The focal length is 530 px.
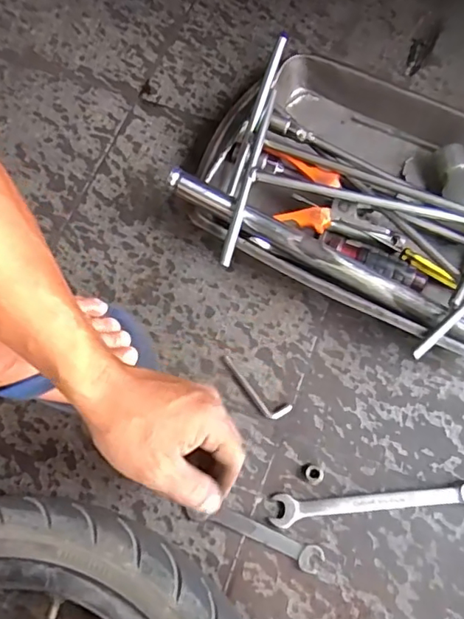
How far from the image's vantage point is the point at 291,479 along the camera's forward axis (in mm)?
477

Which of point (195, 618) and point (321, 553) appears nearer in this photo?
point (195, 618)

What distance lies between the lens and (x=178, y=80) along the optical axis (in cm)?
62.7

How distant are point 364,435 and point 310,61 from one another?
15.59 inches

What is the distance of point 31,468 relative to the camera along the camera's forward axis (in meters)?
0.50

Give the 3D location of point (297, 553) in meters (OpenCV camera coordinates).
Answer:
(0.058, 0.208, 0.457)

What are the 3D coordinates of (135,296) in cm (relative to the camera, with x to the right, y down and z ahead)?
(-9.7, -1.5, 54.5)

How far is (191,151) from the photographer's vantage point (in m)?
0.59

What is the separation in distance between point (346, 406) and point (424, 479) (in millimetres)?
93

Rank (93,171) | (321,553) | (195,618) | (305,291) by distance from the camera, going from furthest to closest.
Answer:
1. (93,171)
2. (305,291)
3. (321,553)
4. (195,618)

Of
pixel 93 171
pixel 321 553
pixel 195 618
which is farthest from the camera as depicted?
pixel 93 171

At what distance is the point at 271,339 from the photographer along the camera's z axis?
1.700 ft

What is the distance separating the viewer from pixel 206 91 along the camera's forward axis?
61.6 cm

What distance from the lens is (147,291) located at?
0.55 meters

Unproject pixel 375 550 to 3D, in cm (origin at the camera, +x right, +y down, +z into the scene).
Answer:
(12.4, 20.7, 45.4)

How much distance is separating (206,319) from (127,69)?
1.102ft

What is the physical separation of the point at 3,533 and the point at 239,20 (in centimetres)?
60.5

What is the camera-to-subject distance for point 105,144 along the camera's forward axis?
606 mm

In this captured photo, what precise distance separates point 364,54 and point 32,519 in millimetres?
593

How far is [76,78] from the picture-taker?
0.64m

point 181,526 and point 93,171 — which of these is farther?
point 93,171

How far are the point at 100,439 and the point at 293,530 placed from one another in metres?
0.20

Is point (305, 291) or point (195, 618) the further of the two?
point (305, 291)
